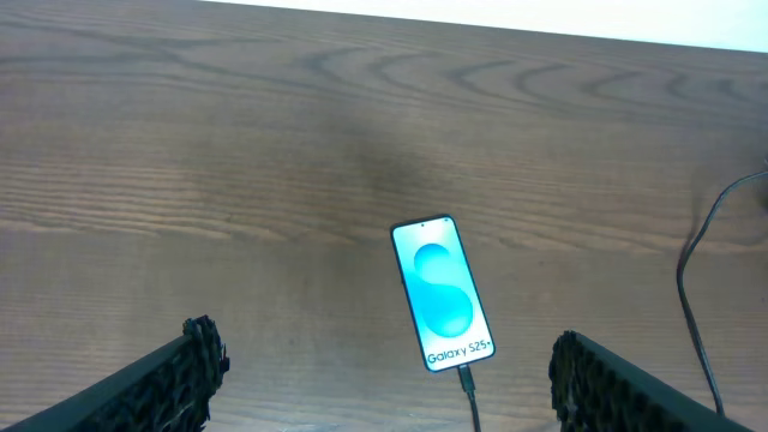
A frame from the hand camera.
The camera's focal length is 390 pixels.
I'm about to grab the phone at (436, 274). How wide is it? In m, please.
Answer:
0.074 metres.
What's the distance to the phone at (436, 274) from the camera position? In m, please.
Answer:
0.426 metres.
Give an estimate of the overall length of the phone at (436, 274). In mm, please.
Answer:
160 millimetres.
